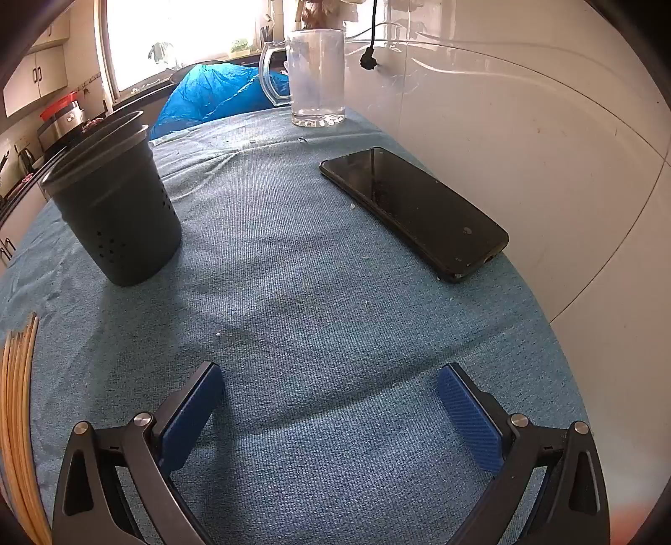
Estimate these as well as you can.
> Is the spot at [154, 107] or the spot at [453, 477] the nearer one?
the spot at [453, 477]
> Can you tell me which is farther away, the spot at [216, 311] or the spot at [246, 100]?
the spot at [246, 100]
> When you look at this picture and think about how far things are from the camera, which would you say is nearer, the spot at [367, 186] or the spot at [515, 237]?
the spot at [367, 186]
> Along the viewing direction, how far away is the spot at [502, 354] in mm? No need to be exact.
114 millimeters
